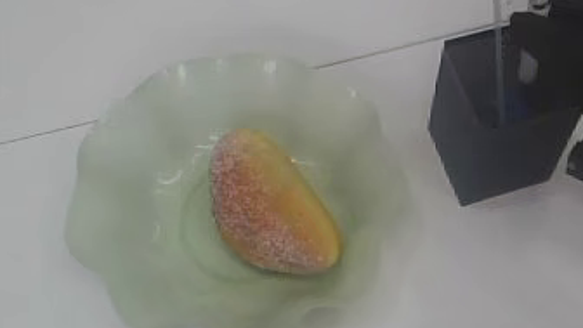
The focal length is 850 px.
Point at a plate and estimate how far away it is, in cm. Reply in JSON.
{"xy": [143, 229], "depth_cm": 58.8}
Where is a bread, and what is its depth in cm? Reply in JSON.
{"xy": [275, 221], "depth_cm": 54.3}
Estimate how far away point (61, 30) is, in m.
0.69
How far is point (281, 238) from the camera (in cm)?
54.4
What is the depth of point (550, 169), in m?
0.61
